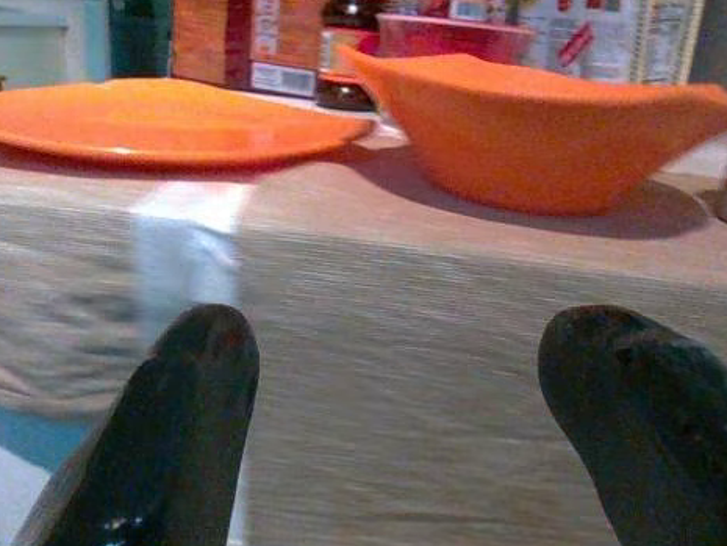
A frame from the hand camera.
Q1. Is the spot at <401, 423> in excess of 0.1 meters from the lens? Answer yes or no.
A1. yes

